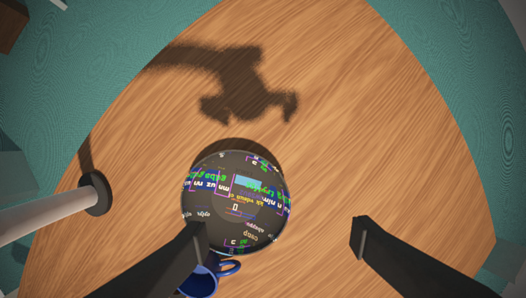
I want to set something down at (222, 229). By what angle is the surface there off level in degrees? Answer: 39
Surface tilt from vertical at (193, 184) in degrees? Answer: 35
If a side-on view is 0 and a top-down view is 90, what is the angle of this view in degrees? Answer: 87
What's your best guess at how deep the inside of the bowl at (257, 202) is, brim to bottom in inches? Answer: 1.8
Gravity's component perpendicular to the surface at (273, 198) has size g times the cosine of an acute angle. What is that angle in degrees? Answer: 41
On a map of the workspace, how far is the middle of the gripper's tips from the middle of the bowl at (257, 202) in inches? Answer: 2.2
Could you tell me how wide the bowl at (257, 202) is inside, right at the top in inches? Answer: 6.3
